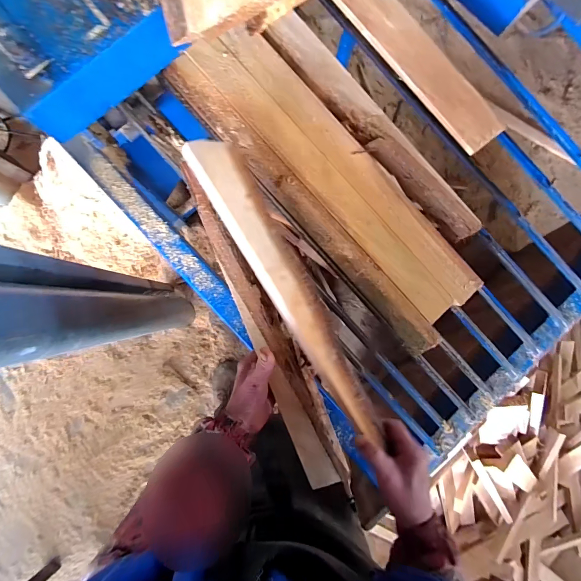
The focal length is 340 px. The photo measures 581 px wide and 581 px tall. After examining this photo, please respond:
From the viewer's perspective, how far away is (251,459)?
452 millimetres

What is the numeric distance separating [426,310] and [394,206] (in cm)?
16.9

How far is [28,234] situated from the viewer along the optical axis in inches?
51.66

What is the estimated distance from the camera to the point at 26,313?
425mm

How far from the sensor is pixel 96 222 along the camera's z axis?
1.17 m

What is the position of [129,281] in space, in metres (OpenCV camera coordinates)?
(-0.425, -0.025, 0.887)

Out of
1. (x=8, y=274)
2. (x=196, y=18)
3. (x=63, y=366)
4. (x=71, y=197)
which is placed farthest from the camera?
(x=63, y=366)

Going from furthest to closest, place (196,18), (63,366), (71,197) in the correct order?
(63,366)
(71,197)
(196,18)

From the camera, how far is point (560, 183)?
1.51 m

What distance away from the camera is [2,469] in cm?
136.5

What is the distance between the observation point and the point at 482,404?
21.58 inches

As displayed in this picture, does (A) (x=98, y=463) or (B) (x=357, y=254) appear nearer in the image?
(B) (x=357, y=254)

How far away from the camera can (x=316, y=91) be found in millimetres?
539

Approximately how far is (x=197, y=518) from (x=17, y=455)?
146.4cm

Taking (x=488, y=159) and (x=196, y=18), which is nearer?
(x=196, y=18)

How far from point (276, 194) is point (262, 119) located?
0.11 m

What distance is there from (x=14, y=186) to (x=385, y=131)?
1.41 m

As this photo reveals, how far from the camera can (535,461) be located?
3.691 ft

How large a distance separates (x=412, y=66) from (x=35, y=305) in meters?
0.65

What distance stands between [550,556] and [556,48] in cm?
228.0

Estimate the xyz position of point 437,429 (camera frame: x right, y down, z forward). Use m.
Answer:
(0.235, 0.223, 0.540)

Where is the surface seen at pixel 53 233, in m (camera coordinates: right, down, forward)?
(-0.925, -0.223, 1.315)
